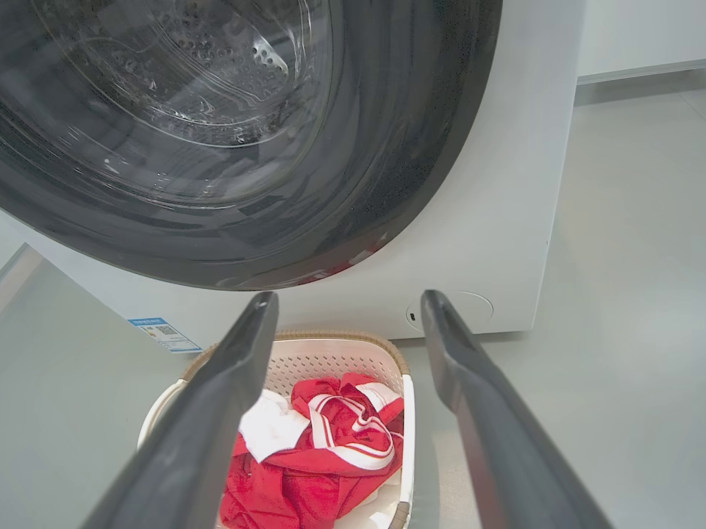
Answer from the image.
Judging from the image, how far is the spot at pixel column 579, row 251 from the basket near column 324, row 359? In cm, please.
47.3 cm or so.
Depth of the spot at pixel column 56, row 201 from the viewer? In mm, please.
379 mm.
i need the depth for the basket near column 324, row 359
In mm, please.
Depth: 450 mm.
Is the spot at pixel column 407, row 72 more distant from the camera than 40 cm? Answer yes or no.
no
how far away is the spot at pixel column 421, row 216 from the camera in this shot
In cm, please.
36.8 cm or so.
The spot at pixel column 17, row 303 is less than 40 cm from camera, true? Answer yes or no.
no
